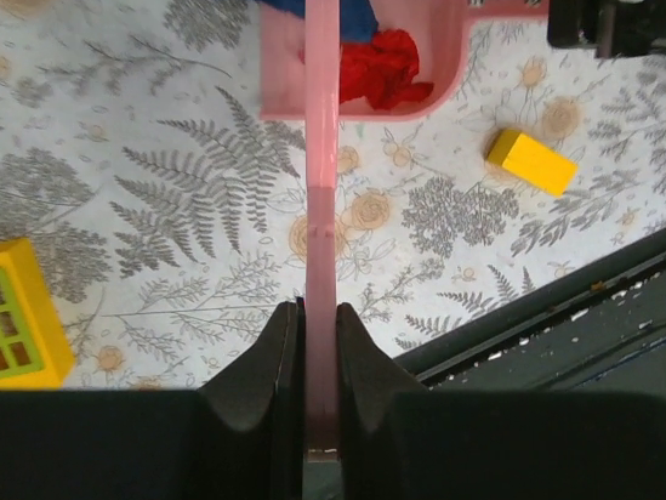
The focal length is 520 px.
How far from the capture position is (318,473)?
42.6 cm

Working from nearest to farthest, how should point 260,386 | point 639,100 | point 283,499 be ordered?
point 283,499
point 260,386
point 639,100

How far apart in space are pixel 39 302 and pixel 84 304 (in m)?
0.03

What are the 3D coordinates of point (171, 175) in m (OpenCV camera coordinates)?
(-0.107, -0.049, 0.342)

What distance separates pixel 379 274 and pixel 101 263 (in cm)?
19.4

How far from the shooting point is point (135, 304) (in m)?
0.37

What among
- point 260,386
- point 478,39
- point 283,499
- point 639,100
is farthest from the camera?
point 639,100

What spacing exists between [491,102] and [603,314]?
196mm

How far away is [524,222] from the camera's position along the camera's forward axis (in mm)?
384

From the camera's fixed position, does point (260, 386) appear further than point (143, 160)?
No

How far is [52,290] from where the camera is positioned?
1.166 feet

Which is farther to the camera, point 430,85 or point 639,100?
point 639,100

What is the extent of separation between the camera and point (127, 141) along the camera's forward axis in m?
0.33

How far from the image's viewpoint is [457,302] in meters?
0.40

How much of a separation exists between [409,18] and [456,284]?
18.9 centimetres

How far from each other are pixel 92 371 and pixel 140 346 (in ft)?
0.13

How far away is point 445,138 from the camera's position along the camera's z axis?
35.8 cm

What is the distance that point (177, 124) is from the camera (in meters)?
0.33

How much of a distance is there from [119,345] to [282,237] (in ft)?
0.47

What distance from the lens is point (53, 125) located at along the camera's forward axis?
1.060 ft

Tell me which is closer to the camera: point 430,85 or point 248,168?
point 430,85

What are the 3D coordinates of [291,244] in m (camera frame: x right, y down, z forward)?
(-0.029, -0.004, 0.367)

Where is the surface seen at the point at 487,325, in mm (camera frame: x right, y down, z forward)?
(120, 59, 408)
